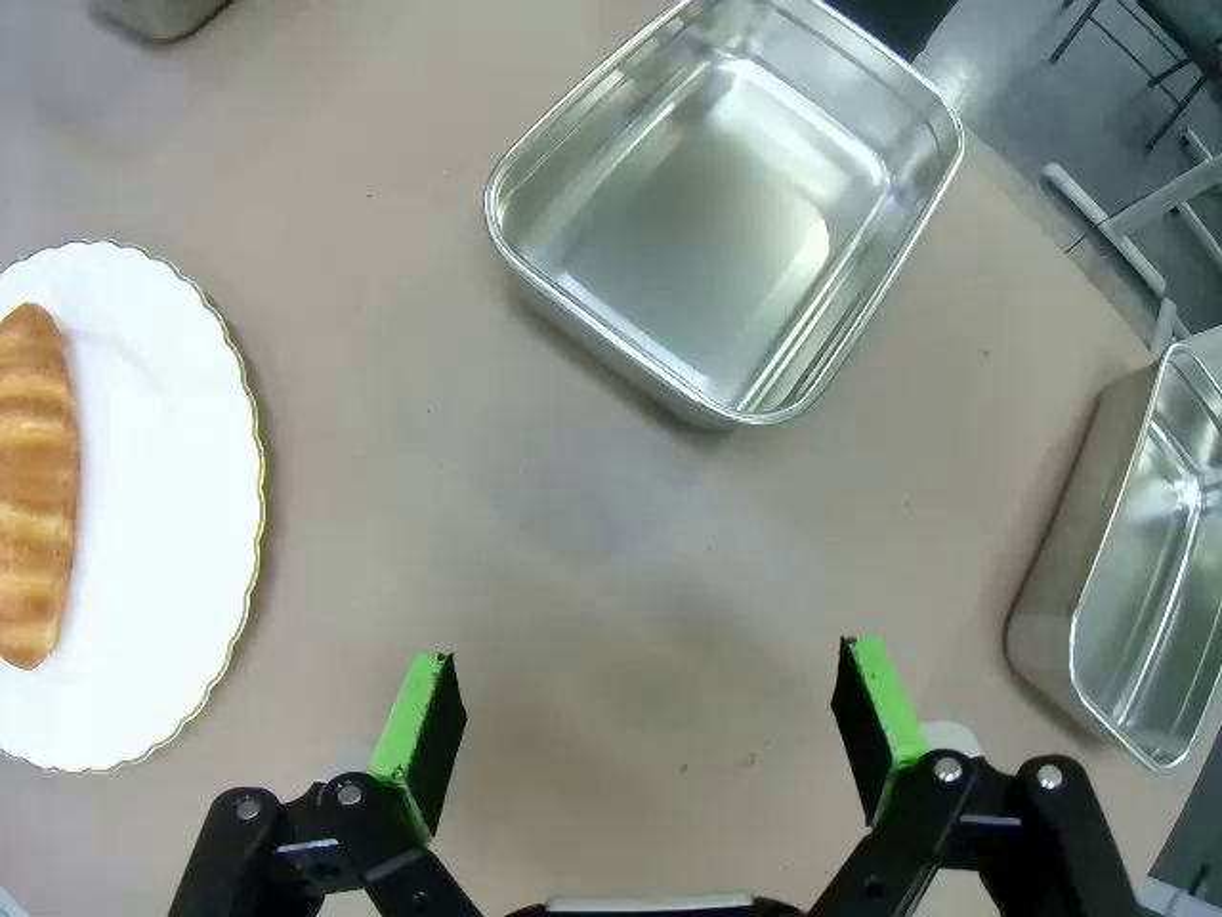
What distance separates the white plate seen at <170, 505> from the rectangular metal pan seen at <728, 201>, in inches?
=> 10.1
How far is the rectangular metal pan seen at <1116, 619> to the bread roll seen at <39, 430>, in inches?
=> 19.3
